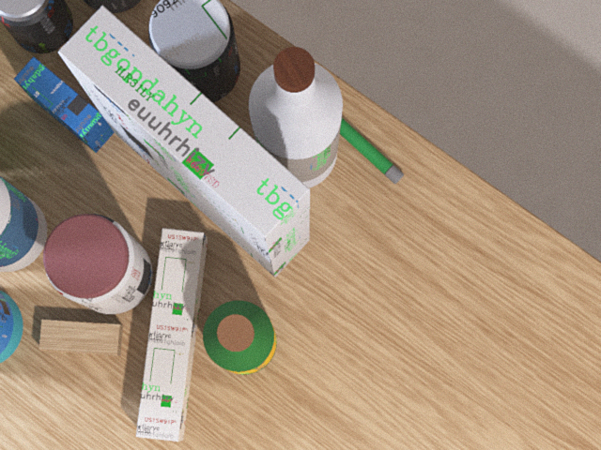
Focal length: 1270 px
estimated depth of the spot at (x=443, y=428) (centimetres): 117
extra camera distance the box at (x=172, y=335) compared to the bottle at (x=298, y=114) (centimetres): 16
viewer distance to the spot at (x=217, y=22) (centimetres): 109
